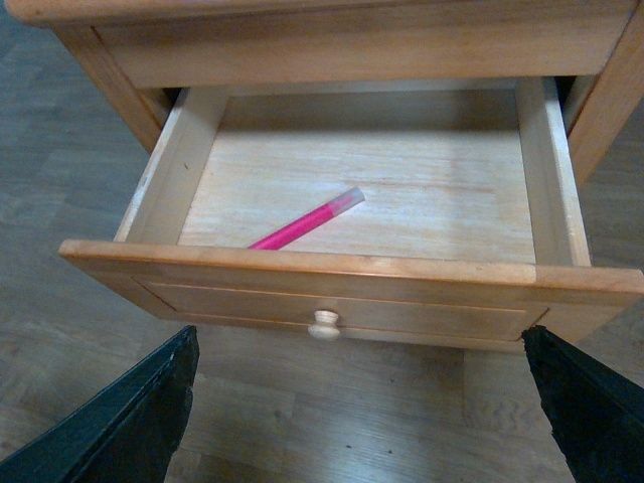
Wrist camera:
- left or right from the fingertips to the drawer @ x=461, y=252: right
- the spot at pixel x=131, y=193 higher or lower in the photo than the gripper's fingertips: higher
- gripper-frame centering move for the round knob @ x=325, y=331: 0.6 cm to the left; 12.7 cm down
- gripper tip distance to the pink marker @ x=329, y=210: 28.5 cm
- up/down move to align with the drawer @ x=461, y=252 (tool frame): 10.9 cm down
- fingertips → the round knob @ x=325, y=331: 19.1 cm
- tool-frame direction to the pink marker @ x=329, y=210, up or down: down
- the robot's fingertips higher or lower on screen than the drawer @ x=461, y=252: lower
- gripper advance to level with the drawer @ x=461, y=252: 22.4 cm
